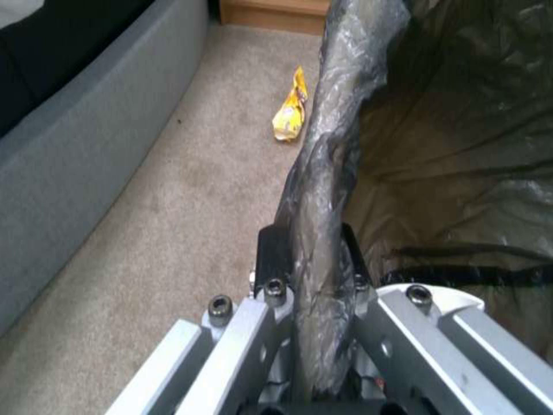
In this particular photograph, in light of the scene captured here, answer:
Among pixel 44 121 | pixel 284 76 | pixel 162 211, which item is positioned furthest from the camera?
pixel 284 76

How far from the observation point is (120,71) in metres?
0.52

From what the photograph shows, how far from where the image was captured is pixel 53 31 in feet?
1.32

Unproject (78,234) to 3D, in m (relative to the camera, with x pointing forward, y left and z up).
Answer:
(0.509, 0.358, -0.033)

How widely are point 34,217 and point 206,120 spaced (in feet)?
1.33

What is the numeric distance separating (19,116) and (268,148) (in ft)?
1.47

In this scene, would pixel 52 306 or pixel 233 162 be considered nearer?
pixel 52 306

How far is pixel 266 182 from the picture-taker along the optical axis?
24.73 inches

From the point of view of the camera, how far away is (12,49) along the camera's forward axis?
13.90 inches

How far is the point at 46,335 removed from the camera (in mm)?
450

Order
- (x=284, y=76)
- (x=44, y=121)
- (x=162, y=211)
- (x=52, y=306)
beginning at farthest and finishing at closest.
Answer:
(x=284, y=76) → (x=162, y=211) → (x=52, y=306) → (x=44, y=121)

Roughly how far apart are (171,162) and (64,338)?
0.33 m

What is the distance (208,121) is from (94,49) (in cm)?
28.5

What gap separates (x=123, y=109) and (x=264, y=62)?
45.1cm

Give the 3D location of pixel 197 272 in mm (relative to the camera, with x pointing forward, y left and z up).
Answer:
(518, 142, -86)

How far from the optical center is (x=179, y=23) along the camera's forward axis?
0.68 meters

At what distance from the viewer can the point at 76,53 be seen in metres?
0.45

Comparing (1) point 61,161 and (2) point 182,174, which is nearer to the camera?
(1) point 61,161

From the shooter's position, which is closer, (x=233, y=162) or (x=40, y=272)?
(x=40, y=272)

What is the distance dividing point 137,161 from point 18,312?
299 millimetres

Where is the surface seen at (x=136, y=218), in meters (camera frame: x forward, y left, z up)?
(0.576, 0.283, -0.013)

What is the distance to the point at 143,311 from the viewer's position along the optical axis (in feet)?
1.58

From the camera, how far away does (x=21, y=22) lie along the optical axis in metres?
0.36
